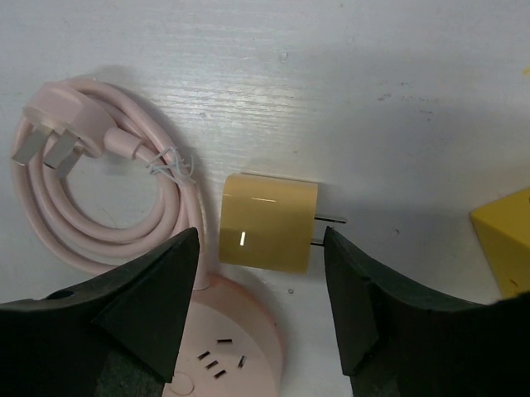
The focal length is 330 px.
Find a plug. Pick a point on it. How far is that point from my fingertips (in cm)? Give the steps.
Where the fingertips would meet: pixel (260, 237), depth ≈ 14.9 cm
Plug: pixel (65, 117), depth ≈ 13.6 cm
Ahead = object depth - fingertip depth = 13.6 - 14.9 = -1.3 cm
Right of the fingertips ≈ -8.2 cm
Down from the fingertips ≈ -5.2 cm
Straight-line distance = √(ahead² + right² + down²) = √((-1.3)² + (-8.2)² + (-5.2)²) = 9.8 cm
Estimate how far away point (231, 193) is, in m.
0.143
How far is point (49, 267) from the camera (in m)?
0.197
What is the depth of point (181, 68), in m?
0.161
